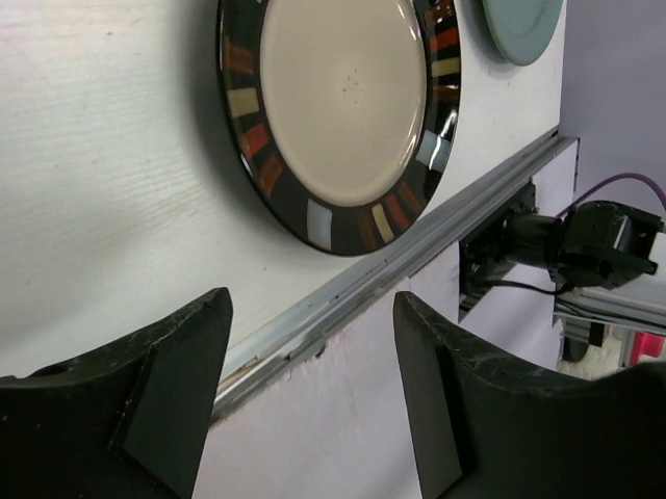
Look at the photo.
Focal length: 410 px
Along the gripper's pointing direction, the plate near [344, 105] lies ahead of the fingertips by 170mm.
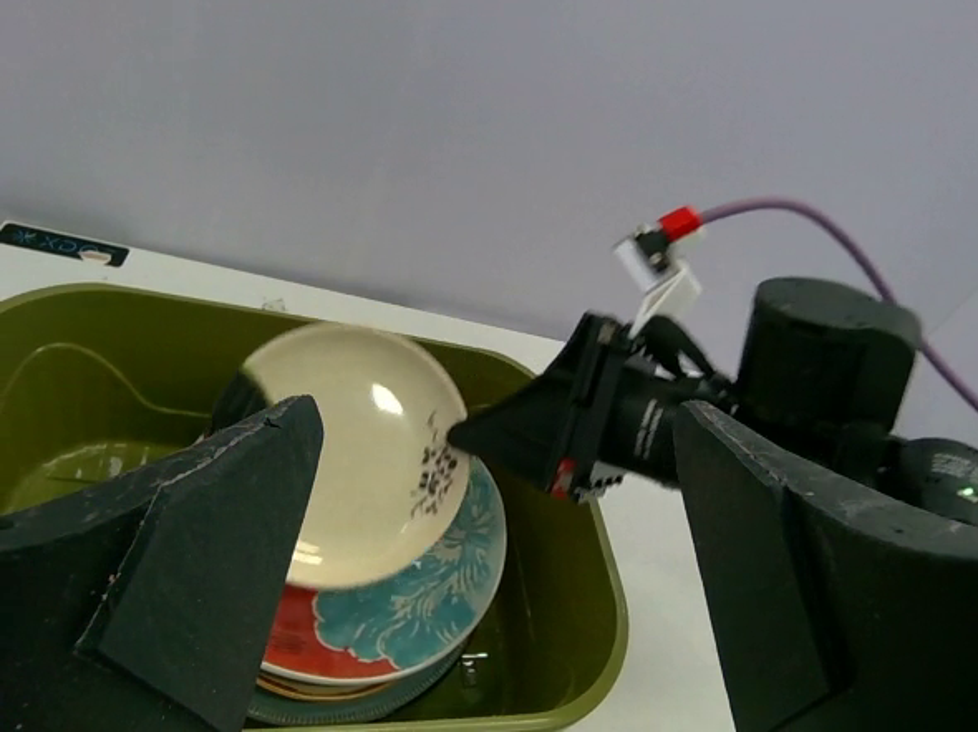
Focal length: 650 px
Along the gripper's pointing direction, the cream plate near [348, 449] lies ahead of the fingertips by 115mm.
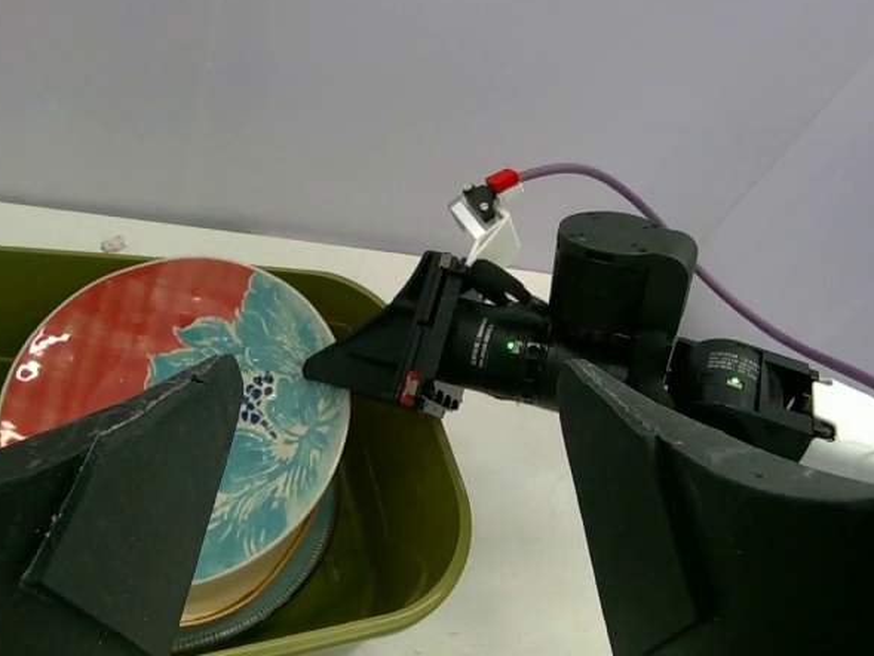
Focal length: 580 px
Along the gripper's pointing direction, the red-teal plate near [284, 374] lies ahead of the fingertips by 133mm.
